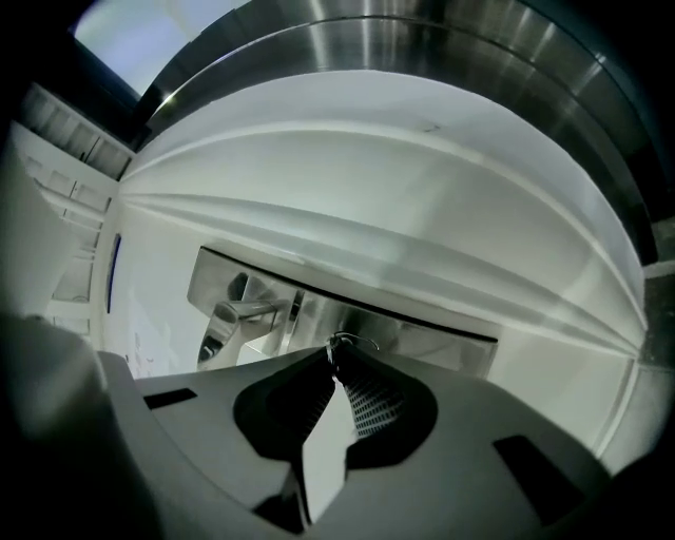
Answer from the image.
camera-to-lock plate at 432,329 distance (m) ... 0.107
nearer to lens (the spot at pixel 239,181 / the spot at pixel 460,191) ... spot at pixel 460,191
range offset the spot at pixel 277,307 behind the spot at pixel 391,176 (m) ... 0.032
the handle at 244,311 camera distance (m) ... 0.086
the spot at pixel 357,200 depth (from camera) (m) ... 0.097
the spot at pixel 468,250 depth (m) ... 0.084
